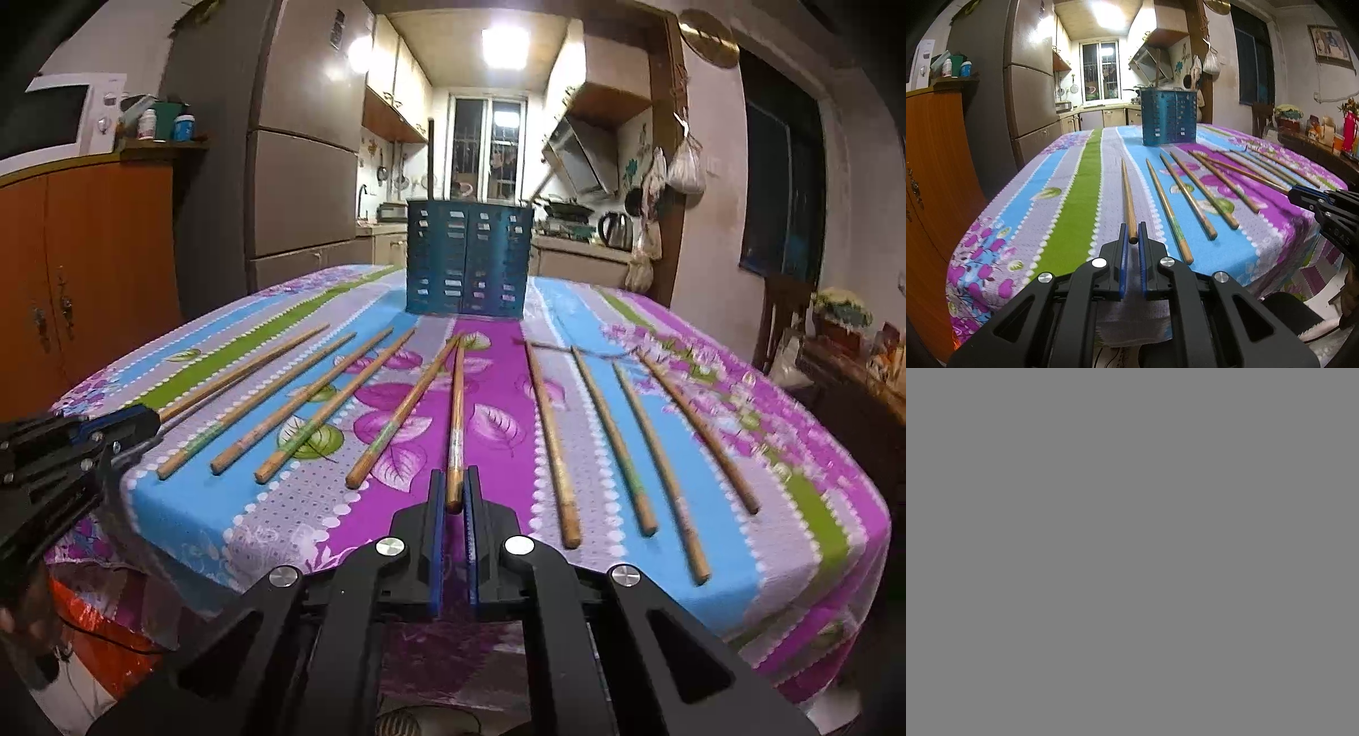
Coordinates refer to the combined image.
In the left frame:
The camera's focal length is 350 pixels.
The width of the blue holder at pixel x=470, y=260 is 5.7 in.
